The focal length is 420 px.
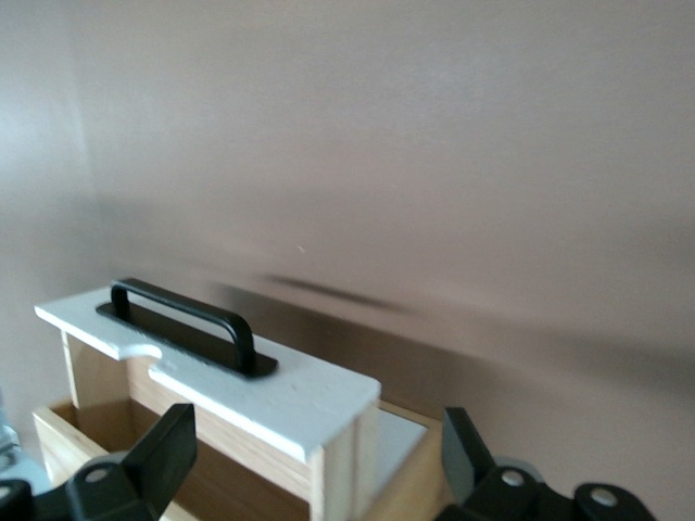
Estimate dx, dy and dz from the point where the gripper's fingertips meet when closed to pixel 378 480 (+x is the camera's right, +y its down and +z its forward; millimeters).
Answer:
(32, 107, 156)

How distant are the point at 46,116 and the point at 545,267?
76.2 cm

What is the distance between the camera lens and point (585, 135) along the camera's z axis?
0.896ft

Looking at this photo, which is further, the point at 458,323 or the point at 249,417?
the point at 458,323

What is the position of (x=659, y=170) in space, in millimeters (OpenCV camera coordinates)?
(191, -56, 257)

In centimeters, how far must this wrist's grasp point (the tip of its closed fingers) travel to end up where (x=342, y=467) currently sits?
10.6

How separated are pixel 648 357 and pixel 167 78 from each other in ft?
1.771

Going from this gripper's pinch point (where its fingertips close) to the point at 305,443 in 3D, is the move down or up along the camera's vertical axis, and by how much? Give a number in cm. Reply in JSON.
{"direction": "down", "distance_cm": 3.5}

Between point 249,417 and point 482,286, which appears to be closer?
point 249,417

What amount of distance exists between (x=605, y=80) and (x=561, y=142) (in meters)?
0.043

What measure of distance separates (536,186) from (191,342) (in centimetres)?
27.5

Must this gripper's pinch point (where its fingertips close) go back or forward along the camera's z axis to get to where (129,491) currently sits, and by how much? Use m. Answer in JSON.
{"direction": "back", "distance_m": 0.063}

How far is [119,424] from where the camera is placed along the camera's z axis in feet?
1.478

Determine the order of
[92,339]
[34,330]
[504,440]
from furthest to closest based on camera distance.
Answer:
[34,330] → [504,440] → [92,339]

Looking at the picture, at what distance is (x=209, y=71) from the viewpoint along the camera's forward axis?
0.446m

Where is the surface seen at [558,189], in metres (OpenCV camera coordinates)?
(0.144, -0.050, 0.290)

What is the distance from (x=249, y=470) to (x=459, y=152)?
1.034ft

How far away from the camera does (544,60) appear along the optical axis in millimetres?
276

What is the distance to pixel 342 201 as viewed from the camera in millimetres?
392

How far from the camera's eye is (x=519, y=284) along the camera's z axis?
0.320 meters

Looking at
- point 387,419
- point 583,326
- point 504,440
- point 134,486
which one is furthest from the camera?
point 387,419

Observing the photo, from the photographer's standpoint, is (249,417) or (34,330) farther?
(34,330)

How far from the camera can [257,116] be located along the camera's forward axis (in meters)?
0.424

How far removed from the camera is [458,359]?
36.4 centimetres

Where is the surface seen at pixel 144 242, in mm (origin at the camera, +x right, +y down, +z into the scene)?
(-291, -28, 593)

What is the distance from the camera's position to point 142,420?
44.8 cm

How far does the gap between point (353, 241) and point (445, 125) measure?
133 mm
